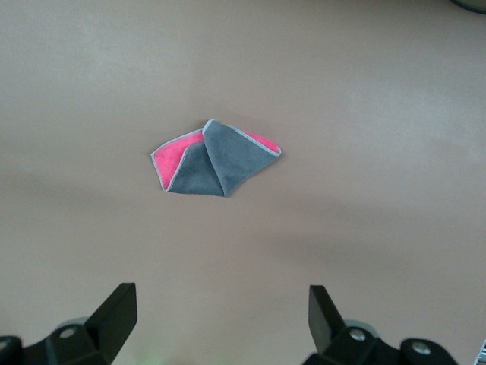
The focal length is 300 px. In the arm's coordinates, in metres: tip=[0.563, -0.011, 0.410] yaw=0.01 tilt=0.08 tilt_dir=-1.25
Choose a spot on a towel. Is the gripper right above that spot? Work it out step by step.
Towel: pixel (208, 161)
Going straight down, the gripper lands at: (231, 174)
Gap right in the image ≈ -0.043 m
Gap up in the image ≈ 0.024 m
Image right, in the arm's axes = (cos(yaw), sin(yaw)) = (cos(0.01), sin(0.01)) = (1.000, 0.010)
Image up, in the arm's axes = (-sin(yaw), cos(yaw)) = (-0.010, 1.000)
Move = gap right × image right + gap up × image up = -0.043 × (1.000, 0.010) + 0.024 × (-0.010, 1.000) = (-0.043, 0.024) m
New position = tip + move = (0.563, -0.011) + (-0.043, 0.024) = (0.520, 0.013) m
Distance to move = √((-0.043)² + 0.024²) = 0.049 m
Lined up (within 0.02 m)? 0.049 ≥ 0.02, so no
